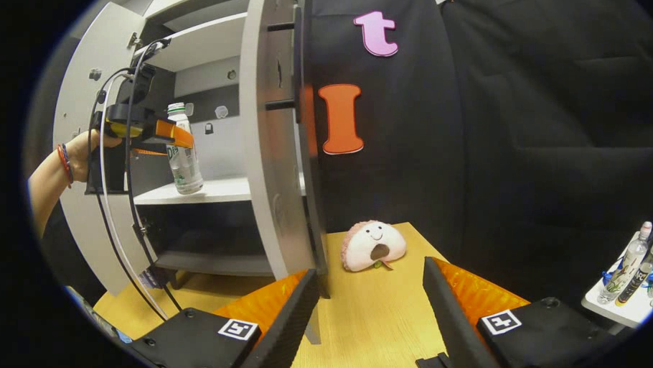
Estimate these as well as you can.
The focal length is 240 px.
Q: Seen from the camera, which is farther off, the pink plush toy at (x=373, y=244) or the spot at pixel (x=240, y=192)?
A) the pink plush toy at (x=373, y=244) B) the spot at pixel (x=240, y=192)
A: A
Q: Seen from the camera, which is farther off, the spot at pixel (x=360, y=149) or the spot at pixel (x=245, y=264)?
A) the spot at pixel (x=360, y=149) B) the spot at pixel (x=245, y=264)
A: A
Q: Seen from the camera, which is farther off, the spot at pixel (x=205, y=214) or the spot at pixel (x=309, y=226)?
A) the spot at pixel (x=309, y=226) B) the spot at pixel (x=205, y=214)
A: B
Q: How far does the camera sit from the spot at pixel (x=521, y=163)?
A) 188.1 cm B) 60.6 cm C) 106.8 cm D) 34.4 cm
A: B
Q: Range to the spot at pixel (x=247, y=254)?
A) 54.7 cm B) 25.9 cm C) 115.7 cm
A: A
Q: The pink plush toy at (x=373, y=244) to the spot at pixel (x=360, y=149), how far?
A) 41.7 cm B) 22.1 cm
A: A
